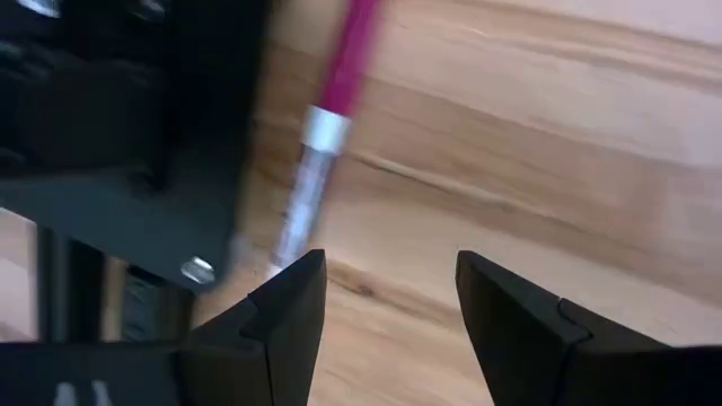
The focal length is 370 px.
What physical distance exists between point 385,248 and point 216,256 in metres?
0.06

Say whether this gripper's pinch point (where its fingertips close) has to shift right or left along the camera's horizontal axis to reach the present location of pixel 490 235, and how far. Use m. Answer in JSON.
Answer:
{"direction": "right", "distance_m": 0.032}

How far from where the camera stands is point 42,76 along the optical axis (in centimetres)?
8.5

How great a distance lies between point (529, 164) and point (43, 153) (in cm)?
13.4

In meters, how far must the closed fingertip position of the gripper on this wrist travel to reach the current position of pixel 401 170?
0.04

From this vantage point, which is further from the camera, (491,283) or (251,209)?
(251,209)

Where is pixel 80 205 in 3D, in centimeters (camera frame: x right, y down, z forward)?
(-10.8, 0.0, 13.7)

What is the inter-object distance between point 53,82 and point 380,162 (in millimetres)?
91

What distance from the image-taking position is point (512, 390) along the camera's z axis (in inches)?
2.93

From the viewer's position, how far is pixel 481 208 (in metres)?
0.12

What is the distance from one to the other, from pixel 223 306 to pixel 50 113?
0.10 m

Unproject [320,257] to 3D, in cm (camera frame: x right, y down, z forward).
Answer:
(-1.2, 1.4, 10.1)

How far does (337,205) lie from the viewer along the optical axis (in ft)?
0.44

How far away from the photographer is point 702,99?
0.323 feet

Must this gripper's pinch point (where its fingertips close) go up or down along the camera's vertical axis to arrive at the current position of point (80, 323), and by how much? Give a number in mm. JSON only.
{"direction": "down", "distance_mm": 34}

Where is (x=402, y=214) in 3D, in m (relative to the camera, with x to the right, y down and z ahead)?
(0.013, 0.003, 0.130)

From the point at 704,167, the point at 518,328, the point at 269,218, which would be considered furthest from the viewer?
the point at 269,218

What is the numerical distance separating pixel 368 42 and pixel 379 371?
125mm

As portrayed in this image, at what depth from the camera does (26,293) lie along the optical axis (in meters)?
0.20

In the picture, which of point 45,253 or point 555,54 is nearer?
point 555,54

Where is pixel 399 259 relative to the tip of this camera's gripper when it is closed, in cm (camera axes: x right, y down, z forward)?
(0.3, 0.1, 2.5)

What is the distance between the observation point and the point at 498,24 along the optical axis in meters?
0.11

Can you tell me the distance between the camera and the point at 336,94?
120 mm

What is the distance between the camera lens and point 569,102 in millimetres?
107

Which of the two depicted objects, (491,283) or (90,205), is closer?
(491,283)

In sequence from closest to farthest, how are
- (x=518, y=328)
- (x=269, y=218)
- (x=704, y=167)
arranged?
(x=518, y=328) < (x=704, y=167) < (x=269, y=218)

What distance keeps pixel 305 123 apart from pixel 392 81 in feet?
0.11
